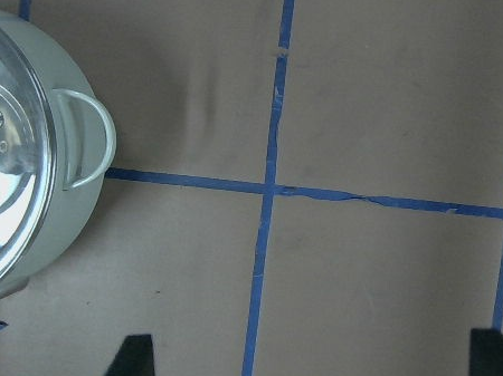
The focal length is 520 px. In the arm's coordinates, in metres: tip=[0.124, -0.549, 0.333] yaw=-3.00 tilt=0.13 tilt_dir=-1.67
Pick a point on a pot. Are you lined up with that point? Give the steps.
Pot: at (12, 134)
Where the gripper would land: (273, 222)
Gap right in the image ≈ -0.222 m
Gap up in the image ≈ 0.087 m
Image right, in the arm's axes = (cos(yaw), sin(yaw)) = (cos(-3.00), sin(-3.00)) = (-0.990, -0.141)
Image up, in the arm's axes = (-sin(yaw), cos(yaw)) = (0.141, -0.990)
Move = gap right · image right + gap up · image up = -0.222 · (-0.990, -0.141) + 0.087 · (0.141, -0.990) = (0.232, -0.055) m
Target = tip + move = (0.124, -0.549) + (0.232, -0.055) = (0.356, -0.604) m
Length of the move = √(0.232² + (-0.055)²) = 0.238 m
Lined up (within 0.02 m)? 0.238 ≥ 0.02, so no
